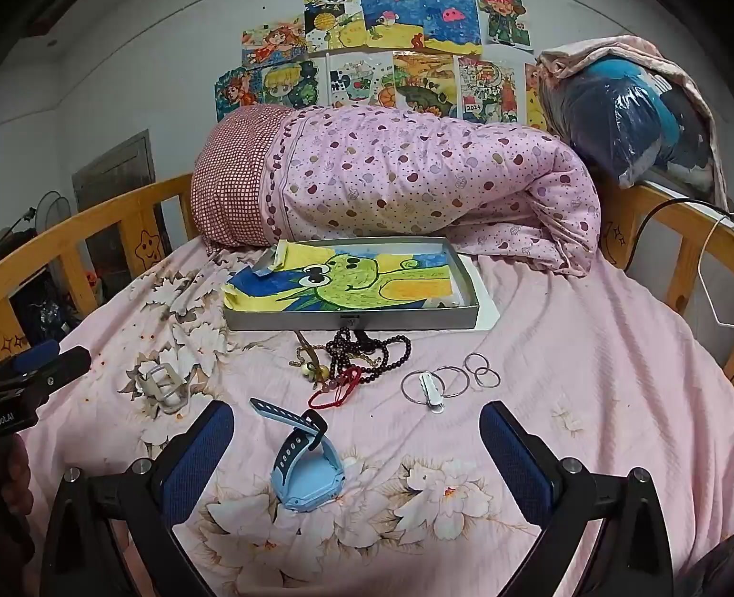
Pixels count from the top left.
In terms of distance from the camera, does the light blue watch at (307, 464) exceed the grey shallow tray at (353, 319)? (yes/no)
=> No
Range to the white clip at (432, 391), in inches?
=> 10.8 in
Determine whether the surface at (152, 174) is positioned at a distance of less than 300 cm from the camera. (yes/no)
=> Yes
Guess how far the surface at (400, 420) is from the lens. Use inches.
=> 9.8 in
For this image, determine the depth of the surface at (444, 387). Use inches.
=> 11.0 in
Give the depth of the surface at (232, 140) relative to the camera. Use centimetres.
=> 59.6 cm
